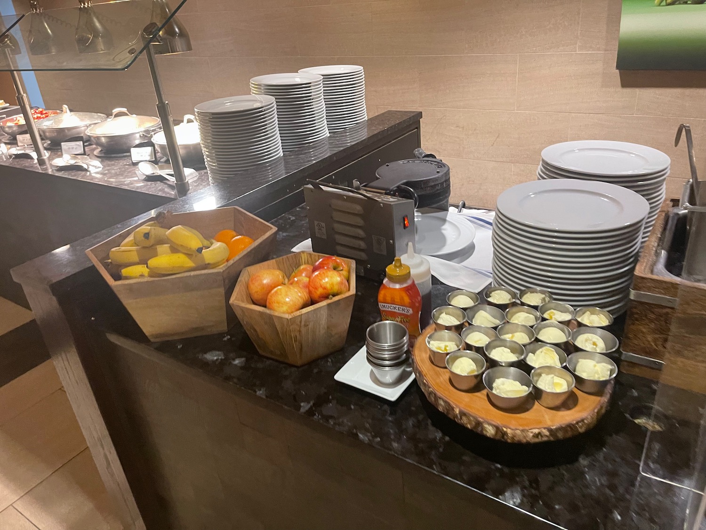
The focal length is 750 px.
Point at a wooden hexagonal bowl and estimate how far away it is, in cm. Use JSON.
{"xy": [193, 287], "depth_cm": 136.7}
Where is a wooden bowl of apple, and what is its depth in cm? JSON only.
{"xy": [296, 305], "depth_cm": 128.1}
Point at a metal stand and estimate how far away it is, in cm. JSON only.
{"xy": [165, 117], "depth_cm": 179.4}
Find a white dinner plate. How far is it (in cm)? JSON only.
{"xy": [572, 206], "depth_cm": 135.3}
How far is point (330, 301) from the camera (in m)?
1.272
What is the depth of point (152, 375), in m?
1.533
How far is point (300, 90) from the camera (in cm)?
201.9
